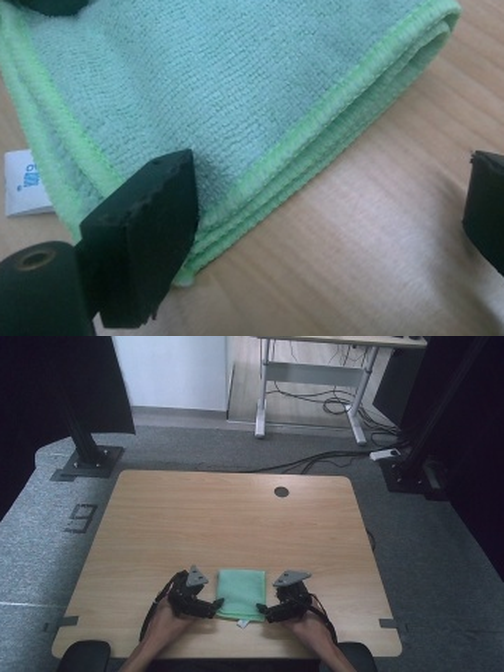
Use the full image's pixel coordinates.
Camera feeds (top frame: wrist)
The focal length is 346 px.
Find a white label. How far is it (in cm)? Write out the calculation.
Position in the image: (22, 182)
Opposite edges: (25, 149), (30, 214)
Size in pixels = sqrt((30 - 25)^2 + (214 - 149)^2) = 65 px
True size ≈ 2.0 cm
Depth = focal length * true size / size in pixels = 346 * 2.0 / 65 = 10.6 cm
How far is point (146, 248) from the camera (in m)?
0.064
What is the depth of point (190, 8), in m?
0.105
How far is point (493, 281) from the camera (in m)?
0.095
